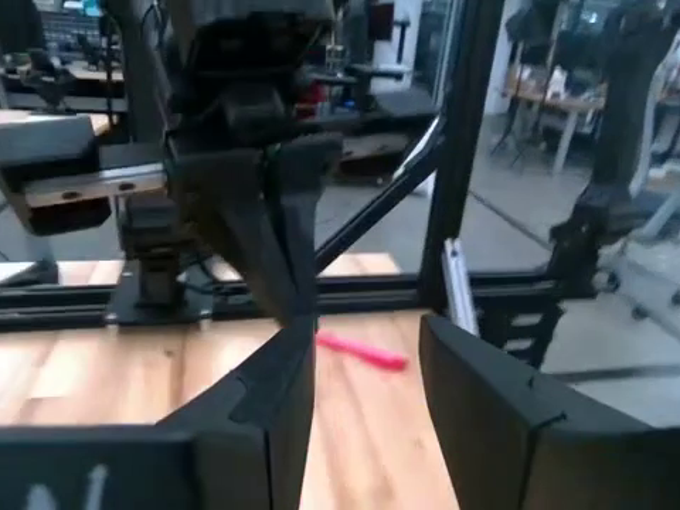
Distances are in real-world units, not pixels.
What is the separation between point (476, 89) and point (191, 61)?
426 mm

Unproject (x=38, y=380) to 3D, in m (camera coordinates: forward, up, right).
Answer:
(0.459, -0.129, -0.309)

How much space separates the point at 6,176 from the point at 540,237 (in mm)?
3363

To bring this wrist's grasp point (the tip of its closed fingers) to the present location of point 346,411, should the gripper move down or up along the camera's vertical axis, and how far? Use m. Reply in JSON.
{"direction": "down", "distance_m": 0.138}

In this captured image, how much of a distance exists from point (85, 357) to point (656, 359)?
232.4 centimetres

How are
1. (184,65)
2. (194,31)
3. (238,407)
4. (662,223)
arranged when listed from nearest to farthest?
1. (238,407)
2. (194,31)
3. (184,65)
4. (662,223)

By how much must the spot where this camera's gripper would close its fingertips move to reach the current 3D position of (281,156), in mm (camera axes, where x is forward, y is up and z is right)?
(74, 59, -31)

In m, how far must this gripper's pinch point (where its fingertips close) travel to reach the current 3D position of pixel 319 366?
0.43

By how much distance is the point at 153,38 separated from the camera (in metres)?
0.20

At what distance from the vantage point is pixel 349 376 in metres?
0.51

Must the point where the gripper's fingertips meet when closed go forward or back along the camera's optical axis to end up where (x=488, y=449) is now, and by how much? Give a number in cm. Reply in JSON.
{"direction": "back", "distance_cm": 3.8}

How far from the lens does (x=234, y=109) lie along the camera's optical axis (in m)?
0.18

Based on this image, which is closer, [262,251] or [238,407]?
[238,407]

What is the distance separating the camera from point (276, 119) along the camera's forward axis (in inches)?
7.34

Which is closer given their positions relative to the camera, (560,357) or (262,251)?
(262,251)

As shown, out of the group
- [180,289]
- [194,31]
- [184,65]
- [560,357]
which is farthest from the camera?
[560,357]

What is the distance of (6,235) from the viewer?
248.2 cm

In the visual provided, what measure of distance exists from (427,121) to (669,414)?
2039 millimetres

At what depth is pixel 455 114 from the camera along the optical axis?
53.7cm

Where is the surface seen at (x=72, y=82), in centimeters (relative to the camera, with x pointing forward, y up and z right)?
(217.1, 83.0, -128.8)

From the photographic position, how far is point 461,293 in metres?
0.59

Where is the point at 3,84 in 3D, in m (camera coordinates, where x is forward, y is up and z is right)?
(3.169, 1.209, -2.382)

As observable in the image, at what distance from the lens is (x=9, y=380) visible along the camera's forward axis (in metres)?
0.46

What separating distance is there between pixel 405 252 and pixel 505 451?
2.73 meters

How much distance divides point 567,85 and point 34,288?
4.97 meters

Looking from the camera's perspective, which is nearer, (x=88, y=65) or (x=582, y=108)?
(x=88, y=65)

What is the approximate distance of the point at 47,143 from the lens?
0.514ft
